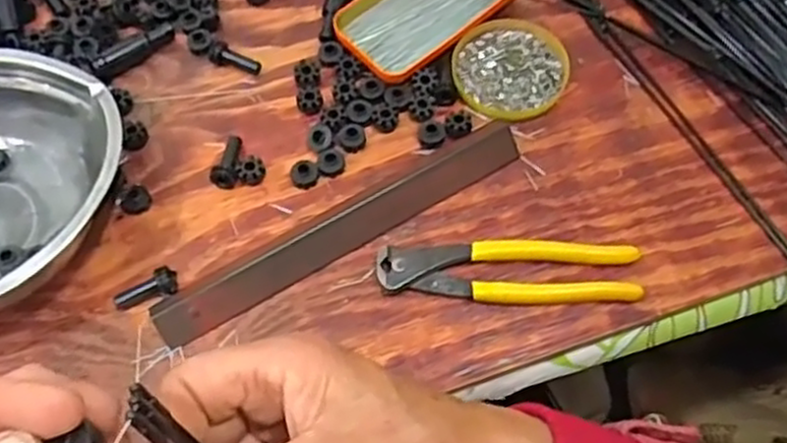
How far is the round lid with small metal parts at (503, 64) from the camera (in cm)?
53.8
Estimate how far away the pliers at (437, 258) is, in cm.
47.0
